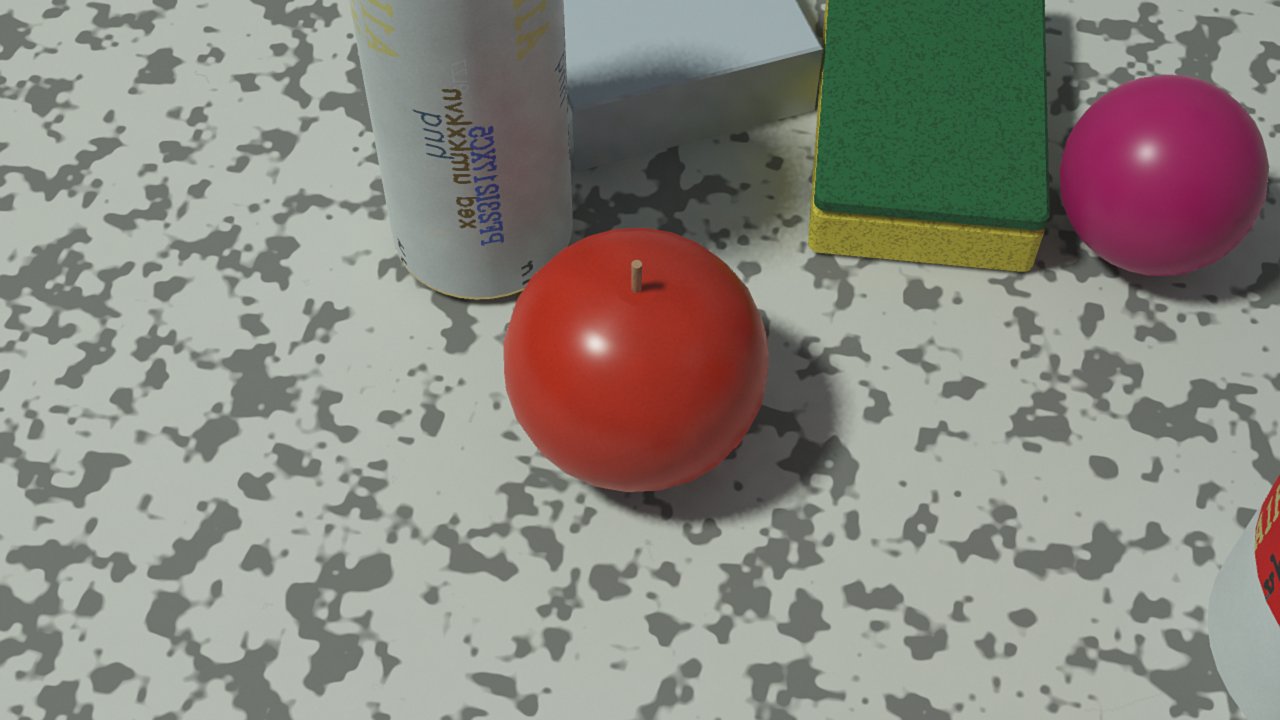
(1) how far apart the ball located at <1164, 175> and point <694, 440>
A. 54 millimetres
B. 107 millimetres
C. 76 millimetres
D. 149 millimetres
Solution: D
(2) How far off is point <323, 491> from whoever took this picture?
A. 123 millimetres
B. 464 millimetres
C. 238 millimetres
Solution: B
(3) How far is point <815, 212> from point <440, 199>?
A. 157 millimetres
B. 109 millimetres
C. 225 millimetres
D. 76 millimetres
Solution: B
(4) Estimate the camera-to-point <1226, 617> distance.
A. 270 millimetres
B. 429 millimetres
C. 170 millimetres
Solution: B
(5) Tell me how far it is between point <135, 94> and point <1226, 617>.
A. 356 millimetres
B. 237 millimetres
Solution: A
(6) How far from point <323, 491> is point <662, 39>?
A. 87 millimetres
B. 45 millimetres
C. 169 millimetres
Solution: C
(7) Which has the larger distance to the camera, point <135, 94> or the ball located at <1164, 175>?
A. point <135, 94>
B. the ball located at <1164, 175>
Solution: A
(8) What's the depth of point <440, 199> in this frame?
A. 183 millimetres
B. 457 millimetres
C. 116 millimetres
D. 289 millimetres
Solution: B
